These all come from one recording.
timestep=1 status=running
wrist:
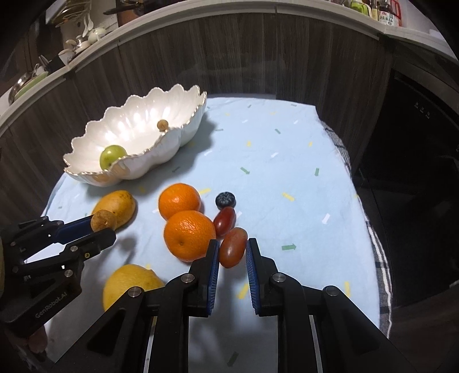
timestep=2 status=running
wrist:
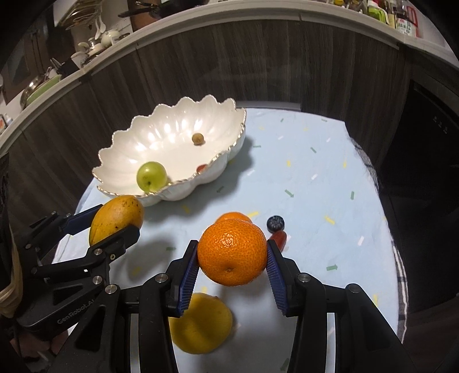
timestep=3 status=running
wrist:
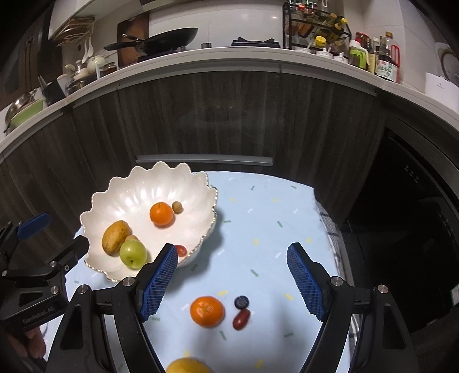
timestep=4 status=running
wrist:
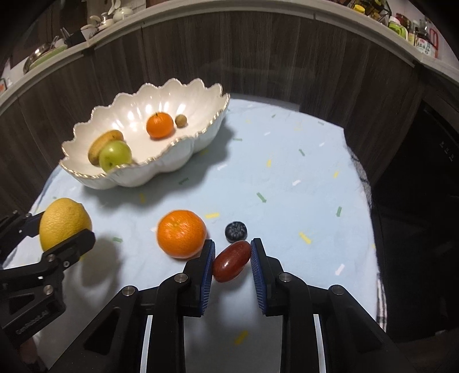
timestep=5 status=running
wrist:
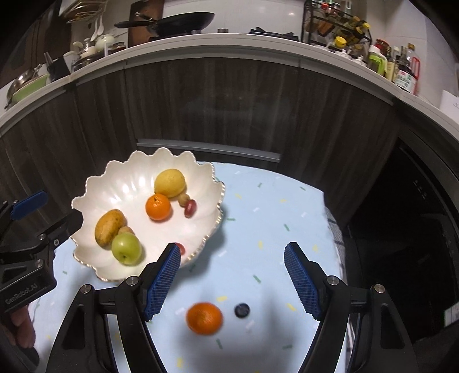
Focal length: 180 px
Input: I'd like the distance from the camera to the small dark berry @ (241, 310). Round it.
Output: 8in
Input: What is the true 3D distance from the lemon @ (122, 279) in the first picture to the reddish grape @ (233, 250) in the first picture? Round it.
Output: 3in
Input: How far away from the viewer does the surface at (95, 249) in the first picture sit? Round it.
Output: 4in
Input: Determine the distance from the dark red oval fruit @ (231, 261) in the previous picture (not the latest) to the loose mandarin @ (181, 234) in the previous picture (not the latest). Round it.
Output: 2in
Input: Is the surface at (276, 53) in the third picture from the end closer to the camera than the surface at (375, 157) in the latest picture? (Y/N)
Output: Y
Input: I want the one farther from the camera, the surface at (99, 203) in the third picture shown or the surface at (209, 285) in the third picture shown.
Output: The surface at (99, 203) in the third picture shown
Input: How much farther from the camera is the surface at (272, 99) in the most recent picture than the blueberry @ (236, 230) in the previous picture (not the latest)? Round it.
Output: 12in
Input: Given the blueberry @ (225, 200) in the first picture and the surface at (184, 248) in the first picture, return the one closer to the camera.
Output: The surface at (184, 248) in the first picture
